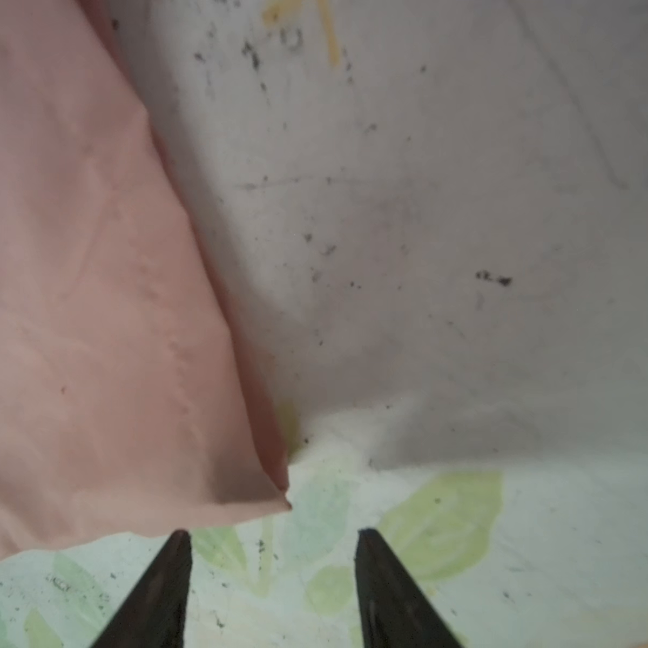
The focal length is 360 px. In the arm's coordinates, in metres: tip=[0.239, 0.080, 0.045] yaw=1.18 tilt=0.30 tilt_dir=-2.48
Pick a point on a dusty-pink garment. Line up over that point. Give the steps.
Dusty-pink garment: at (8, 395)
Spot straight below the gripper: (286, 495)
Offset right in the image ≈ -0.093 m
Offset up in the image ≈ 0.024 m
Image right, in the arm's axes = (cos(yaw), sin(yaw)) = (cos(1.18), sin(1.18)) = (0.381, 0.925)
Image up, in the arm's axes = (-sin(yaw), cos(yaw)) = (-0.925, 0.381)
Move = offset right · image right + offset up · image up = -0.093 · (0.381, 0.925) + 0.024 · (-0.925, 0.381) = (-0.058, -0.077) m
Goal = tip + move = (0.239, 0.080) + (-0.058, -0.077) = (0.181, 0.003) m
Distance to move = √((-0.058)² + (-0.077)²) = 0.096 m
Lined up before moving (within 0.02 m)? 0.096 ≥ 0.02, so no
